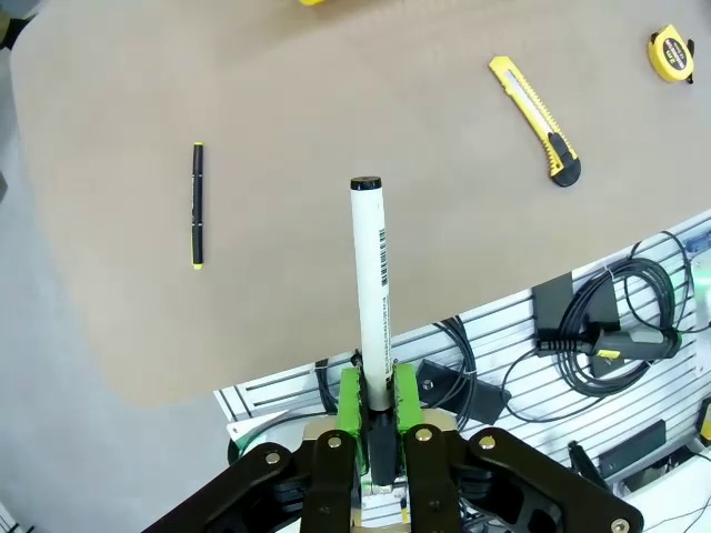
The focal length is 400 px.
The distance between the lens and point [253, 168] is 39.0 cm.
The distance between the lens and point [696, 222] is 48.6 cm.
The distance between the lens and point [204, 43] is 36.4 cm.
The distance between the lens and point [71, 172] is 40.8 cm.
